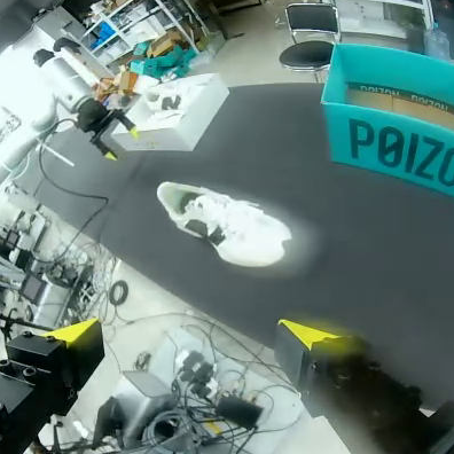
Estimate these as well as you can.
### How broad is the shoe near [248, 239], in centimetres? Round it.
9 centimetres

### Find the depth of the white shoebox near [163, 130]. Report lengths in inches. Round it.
26 inches

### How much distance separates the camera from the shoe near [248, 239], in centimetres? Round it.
40 centimetres

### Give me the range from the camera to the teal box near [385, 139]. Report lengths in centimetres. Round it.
29 centimetres

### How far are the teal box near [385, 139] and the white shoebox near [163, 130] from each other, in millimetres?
573 millimetres

